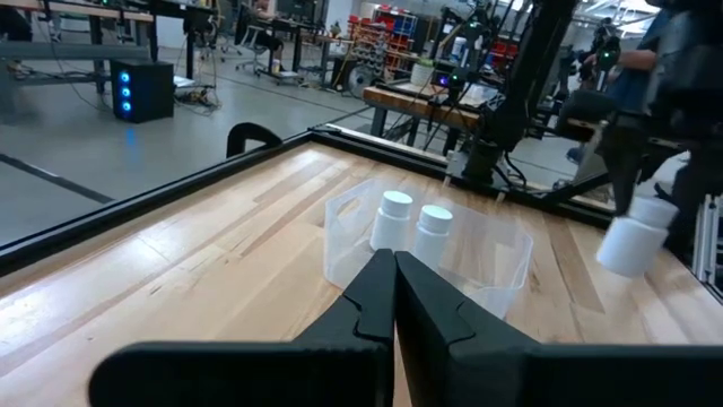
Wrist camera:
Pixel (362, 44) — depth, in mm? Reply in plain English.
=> The scene depth at pixel (362, 44) is 4528 millimeters.
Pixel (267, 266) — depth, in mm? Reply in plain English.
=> The scene depth at pixel (267, 266) is 395 millimeters.
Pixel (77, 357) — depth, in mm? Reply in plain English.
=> The scene depth at pixel (77, 357) is 258 millimeters.
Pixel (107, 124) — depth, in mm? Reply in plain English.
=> The scene depth at pixel (107, 124) is 3043 millimeters.
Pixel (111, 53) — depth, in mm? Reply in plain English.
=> The scene depth at pixel (111, 53) is 3246 millimeters.
